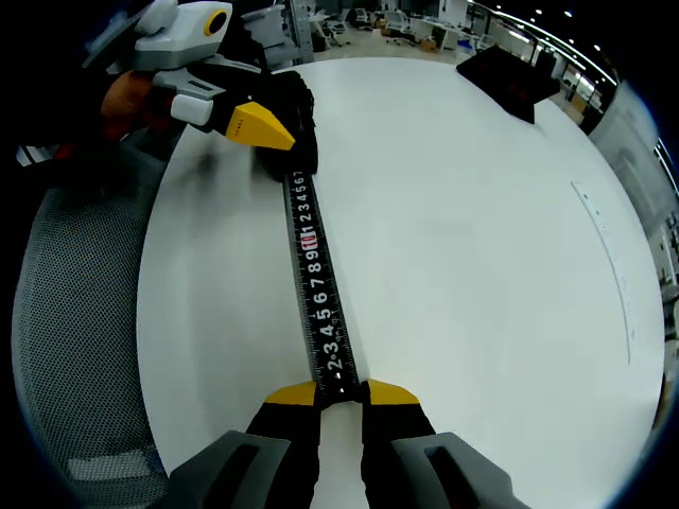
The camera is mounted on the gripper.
Report the depth value at the spot at [242, 404]. Report lengths in centimetres. 12.1 cm.
Range to the spot at [363, 348] (centimetres)? 13.1 cm.
At what distance from the camera does the spot at [506, 169] appear (centimetres)? 17.3 cm.
What's the depth to the spot at [331, 415] (centimetres)? 11.7 cm.
The spot at [194, 405] to the spot at [363, 348], how far (centimetres)? 13.5 cm.
Please compute the straight-line distance between the spot at [506, 169] and the spot at [242, 404]. Report lengths in centimetres. 31.7 cm.
What's the camera's distance to the spot at [153, 234] (centimetres)? 17.6 cm.
